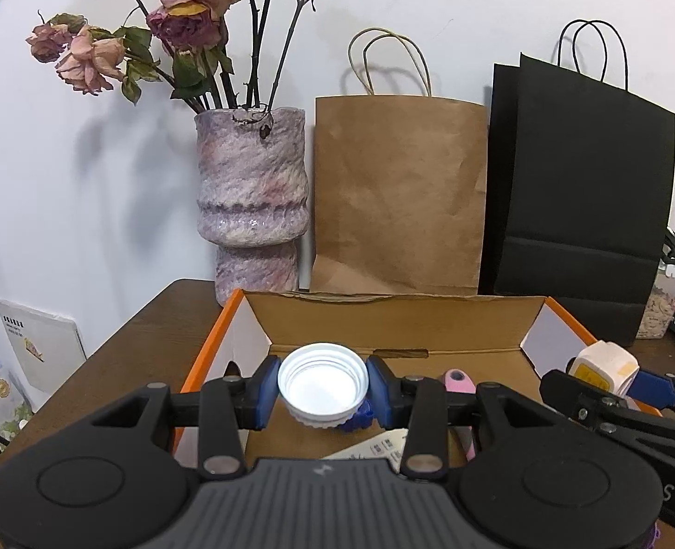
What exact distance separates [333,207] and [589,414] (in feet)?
1.159

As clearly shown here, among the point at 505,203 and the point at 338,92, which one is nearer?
the point at 505,203

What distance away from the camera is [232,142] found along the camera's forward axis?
0.320 metres

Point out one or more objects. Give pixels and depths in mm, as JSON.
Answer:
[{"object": "charger", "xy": [605, 371], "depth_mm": 131}, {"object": "brown paper bag", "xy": [401, 196], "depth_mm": 383}, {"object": "mottled purple vase", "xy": [252, 210], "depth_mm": 349}, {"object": "white screw cap", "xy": [323, 389], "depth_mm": 129}, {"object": "orange-edged cardboard box", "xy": [419, 326], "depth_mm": 346}]

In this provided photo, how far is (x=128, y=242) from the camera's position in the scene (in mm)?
530

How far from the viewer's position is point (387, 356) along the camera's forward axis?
0.348 meters

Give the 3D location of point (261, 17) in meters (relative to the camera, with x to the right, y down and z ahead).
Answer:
(-0.067, -0.237, 0.249)

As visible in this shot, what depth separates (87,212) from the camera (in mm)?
517

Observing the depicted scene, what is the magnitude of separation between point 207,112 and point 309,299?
0.220 meters

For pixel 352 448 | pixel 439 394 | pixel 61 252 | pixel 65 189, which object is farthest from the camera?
pixel 61 252

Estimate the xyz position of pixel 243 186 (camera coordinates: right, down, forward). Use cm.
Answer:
(-9.5, -9.0, 33.6)

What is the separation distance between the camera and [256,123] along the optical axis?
316 millimetres

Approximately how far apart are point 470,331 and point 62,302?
82.1 centimetres

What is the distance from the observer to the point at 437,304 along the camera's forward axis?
1.101ft

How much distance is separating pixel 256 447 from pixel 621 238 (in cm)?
45.1

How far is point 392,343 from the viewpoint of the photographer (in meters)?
0.353

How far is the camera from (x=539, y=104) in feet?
0.945

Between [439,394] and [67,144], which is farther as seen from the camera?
[67,144]
